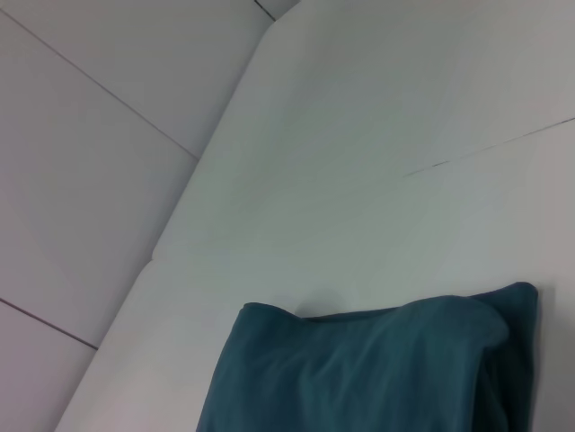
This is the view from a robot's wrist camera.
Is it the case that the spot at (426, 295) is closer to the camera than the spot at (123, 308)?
yes
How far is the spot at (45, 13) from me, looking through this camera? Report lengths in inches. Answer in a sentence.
Looking through the camera, the spot at (45, 13) is about 36.4 in away.
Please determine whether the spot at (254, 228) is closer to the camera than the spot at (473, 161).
no
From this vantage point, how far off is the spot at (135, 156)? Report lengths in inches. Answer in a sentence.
The camera's distance to the spot at (135, 156) comes out to 39.5 in.
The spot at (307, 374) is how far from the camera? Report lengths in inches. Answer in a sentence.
From the lens, the spot at (307, 374) is about 16.6 in away.
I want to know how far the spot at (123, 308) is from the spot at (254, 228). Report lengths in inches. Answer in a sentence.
From the spot at (123, 308) to the spot at (254, 228) it is 13.8 in.
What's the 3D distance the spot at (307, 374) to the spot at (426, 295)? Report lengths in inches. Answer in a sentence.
Taking depth into account, the spot at (307, 374) and the spot at (426, 295) are 4.4 in apart.
